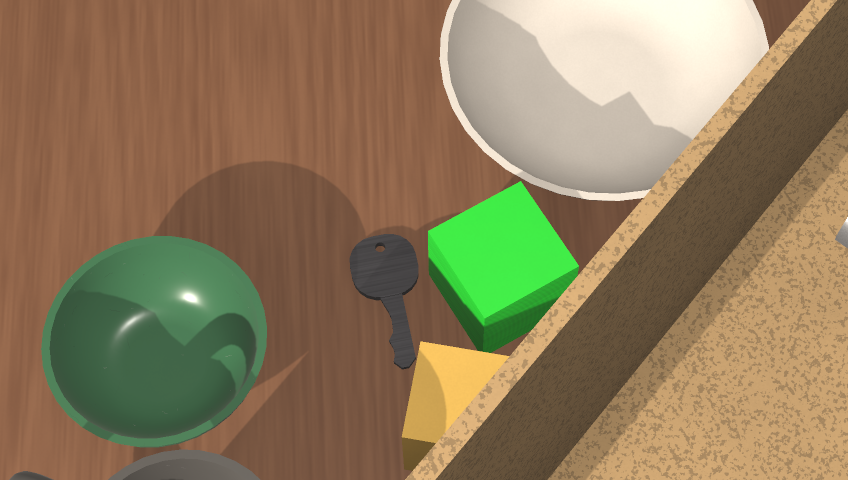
The key at (388, 284) has a depth from the camera of 62.4 centimetres.
The cube at (500, 267) sits 58.7 centimetres from the camera.
In camera coordinates, point (380, 270) has a depth of 62.7 centimetres.
The estimated depth of the bowl at (594, 84) from the camera is 65.8 centimetres.
